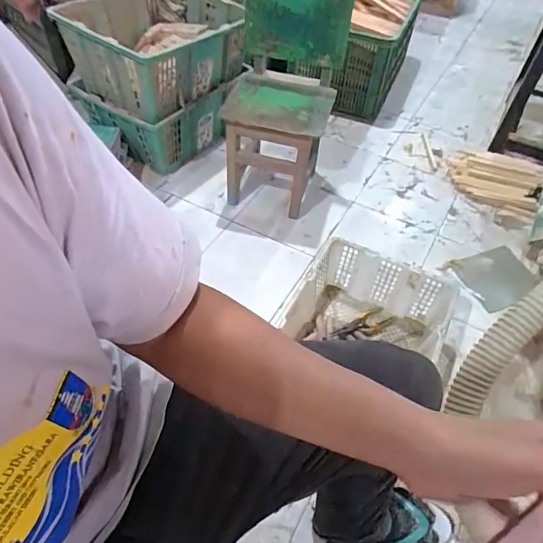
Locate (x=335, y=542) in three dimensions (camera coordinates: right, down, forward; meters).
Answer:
(0.122, 0.517, 0.786)

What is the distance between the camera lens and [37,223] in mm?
238

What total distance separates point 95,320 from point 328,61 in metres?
1.262

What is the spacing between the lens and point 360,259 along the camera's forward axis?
1.170 meters

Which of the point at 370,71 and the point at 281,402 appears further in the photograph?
the point at 370,71

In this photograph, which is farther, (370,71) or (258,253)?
(370,71)

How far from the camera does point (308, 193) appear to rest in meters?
1.520

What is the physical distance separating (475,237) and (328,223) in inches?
18.52

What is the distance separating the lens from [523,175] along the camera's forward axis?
1.515 m

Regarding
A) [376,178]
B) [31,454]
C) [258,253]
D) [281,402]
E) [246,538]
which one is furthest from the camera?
[376,178]

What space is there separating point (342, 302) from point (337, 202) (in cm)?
41.8

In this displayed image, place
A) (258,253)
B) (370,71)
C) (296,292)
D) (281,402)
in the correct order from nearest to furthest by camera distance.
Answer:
(281,402) → (296,292) → (258,253) → (370,71)

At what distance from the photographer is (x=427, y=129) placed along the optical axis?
1859 mm

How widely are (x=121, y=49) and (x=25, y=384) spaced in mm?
1264

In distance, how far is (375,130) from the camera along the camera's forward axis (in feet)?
5.880

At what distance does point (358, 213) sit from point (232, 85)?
22.58 inches

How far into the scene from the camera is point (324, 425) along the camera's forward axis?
313 millimetres

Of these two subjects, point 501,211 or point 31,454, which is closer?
point 31,454

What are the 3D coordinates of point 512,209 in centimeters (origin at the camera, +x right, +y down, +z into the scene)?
(81.9, -20.5, 149.9)

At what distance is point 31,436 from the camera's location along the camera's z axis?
0.873 ft

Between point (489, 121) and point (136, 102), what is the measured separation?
1327 millimetres

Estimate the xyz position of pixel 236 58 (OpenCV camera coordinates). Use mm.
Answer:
(-113, -697, 1513)

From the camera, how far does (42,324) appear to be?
0.824 feet
